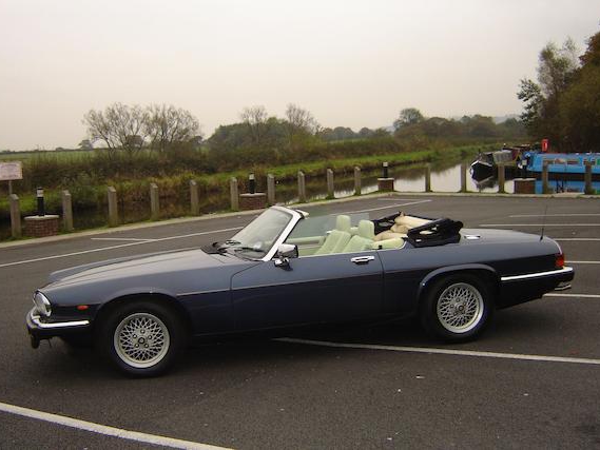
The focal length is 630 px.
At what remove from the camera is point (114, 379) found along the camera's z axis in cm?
524

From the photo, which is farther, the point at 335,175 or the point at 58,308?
the point at 335,175

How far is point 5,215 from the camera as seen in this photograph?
26818 mm

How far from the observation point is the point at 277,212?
6310 mm

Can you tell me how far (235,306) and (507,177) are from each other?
42.8 m

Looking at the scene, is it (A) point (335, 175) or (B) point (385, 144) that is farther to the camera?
(B) point (385, 144)

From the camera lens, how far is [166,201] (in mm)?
32708

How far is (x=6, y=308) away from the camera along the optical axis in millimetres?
8046

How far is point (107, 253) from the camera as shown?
12825 mm

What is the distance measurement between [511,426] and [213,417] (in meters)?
1.98

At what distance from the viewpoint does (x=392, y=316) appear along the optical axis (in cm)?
566

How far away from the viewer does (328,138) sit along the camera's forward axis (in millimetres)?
74478

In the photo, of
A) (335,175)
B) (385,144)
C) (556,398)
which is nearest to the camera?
(556,398)

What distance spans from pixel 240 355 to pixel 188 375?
25.2 inches

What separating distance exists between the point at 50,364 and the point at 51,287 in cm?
79

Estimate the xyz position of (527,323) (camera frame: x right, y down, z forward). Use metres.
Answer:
(2.32, 1.00, 6.46)

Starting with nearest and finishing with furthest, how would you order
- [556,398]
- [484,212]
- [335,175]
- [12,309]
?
[556,398] → [12,309] → [484,212] → [335,175]

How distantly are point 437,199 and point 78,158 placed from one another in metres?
25.8

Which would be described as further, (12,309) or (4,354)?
(12,309)

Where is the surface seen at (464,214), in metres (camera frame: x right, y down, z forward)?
(4.27, -0.27, 16.45)

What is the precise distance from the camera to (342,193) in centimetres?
3237

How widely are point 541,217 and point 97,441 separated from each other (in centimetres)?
1336

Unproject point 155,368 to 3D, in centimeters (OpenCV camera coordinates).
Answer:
(-119, 118, 519)
